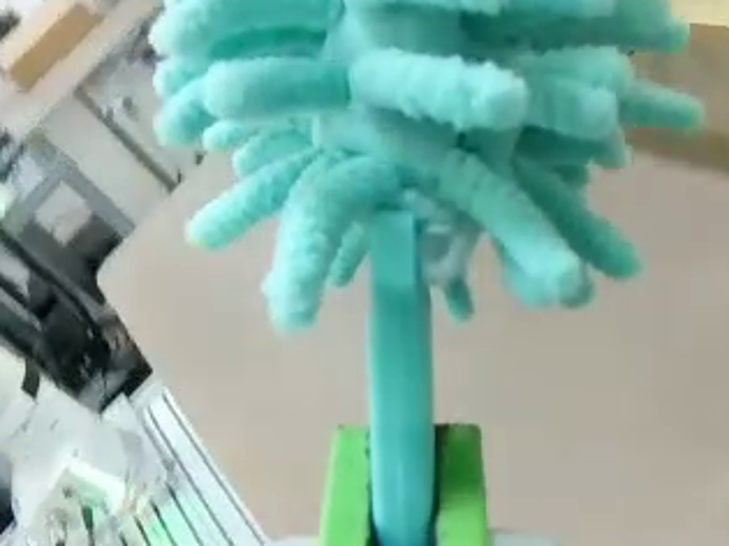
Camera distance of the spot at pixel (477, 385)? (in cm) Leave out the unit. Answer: 62.0
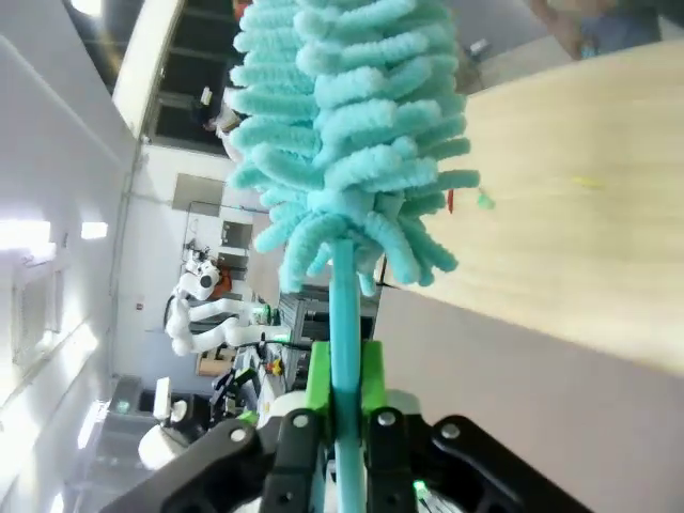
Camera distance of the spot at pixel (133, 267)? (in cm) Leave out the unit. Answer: 549.0
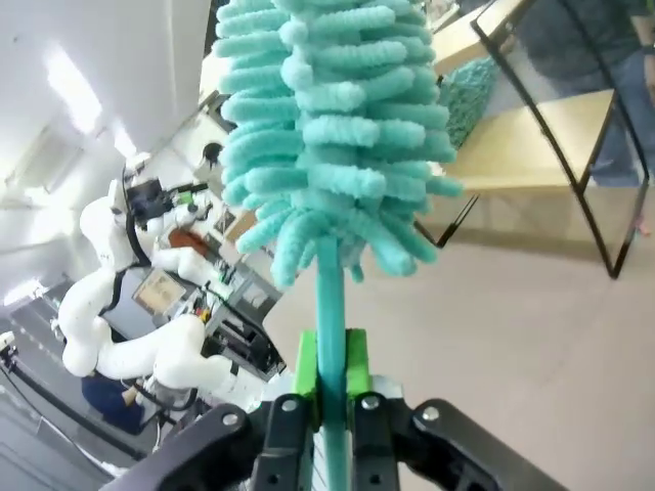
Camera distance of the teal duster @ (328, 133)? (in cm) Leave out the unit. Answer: 9.5
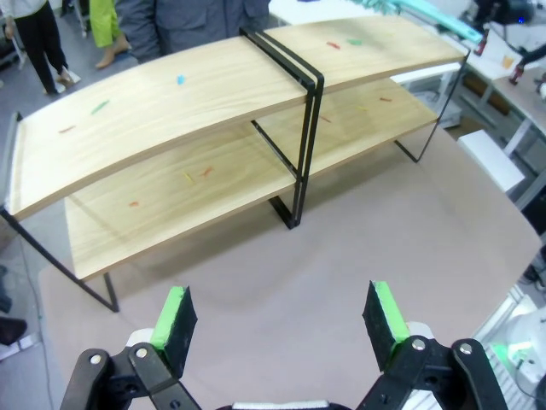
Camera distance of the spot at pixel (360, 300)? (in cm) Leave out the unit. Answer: 57.8
